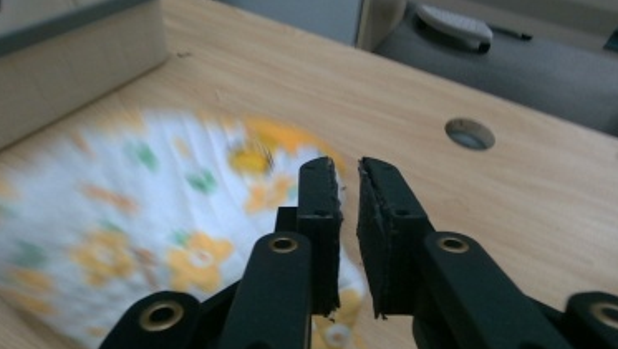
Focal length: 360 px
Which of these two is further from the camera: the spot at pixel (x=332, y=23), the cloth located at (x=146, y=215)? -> spot at pixel (x=332, y=23)
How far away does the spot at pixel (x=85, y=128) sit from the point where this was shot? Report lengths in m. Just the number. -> 0.319
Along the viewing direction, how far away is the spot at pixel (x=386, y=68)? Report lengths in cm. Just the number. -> 42.0
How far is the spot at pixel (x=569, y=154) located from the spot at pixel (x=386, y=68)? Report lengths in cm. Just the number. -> 20.7
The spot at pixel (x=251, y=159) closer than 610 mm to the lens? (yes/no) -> Yes
